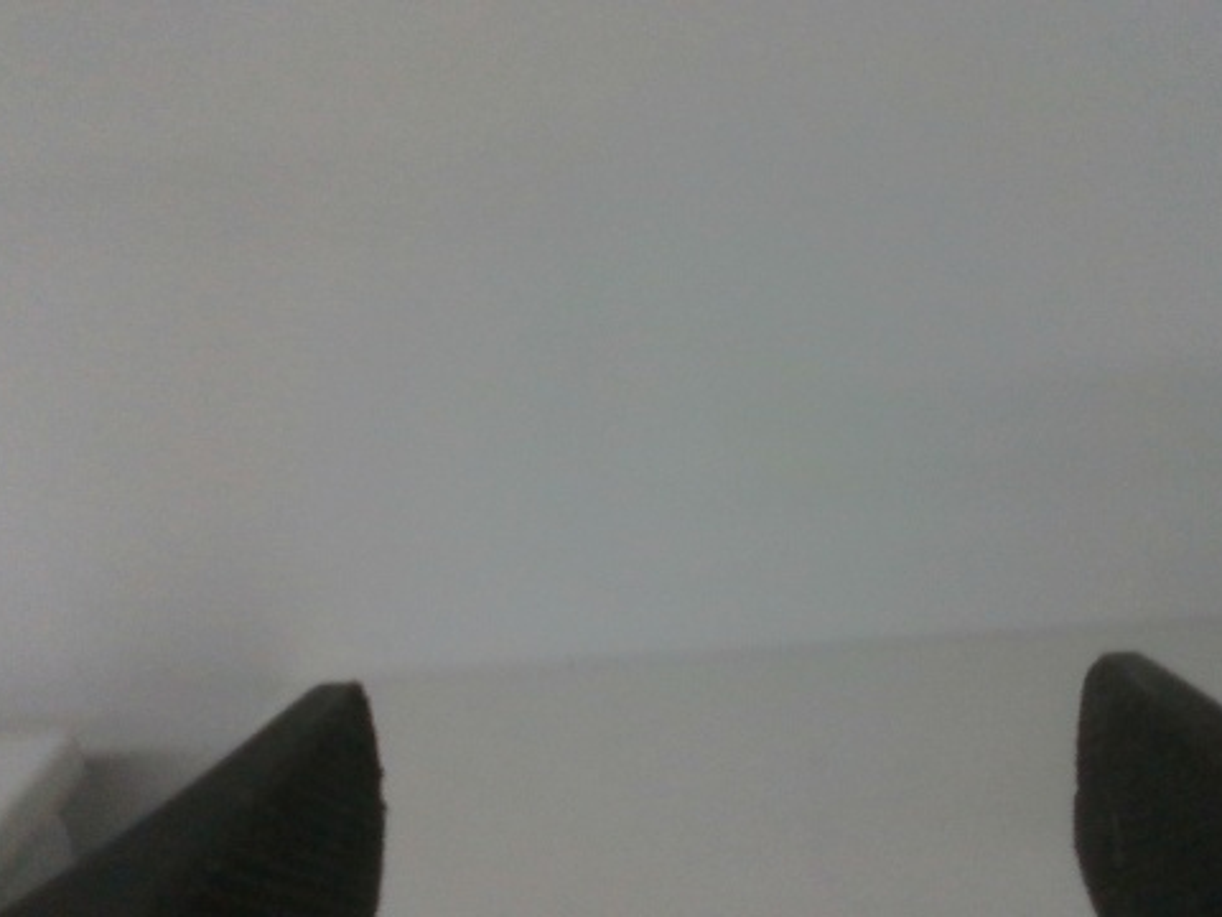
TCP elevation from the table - 252 mm
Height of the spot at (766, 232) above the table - 239 mm
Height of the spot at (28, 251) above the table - 250 mm
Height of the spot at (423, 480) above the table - 118 mm
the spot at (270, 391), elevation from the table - 172 mm
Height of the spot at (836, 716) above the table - 0 mm
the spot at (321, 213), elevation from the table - 261 mm
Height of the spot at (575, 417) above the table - 147 mm
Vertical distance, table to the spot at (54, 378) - 185 mm
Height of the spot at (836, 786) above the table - 0 mm
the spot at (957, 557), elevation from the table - 50 mm
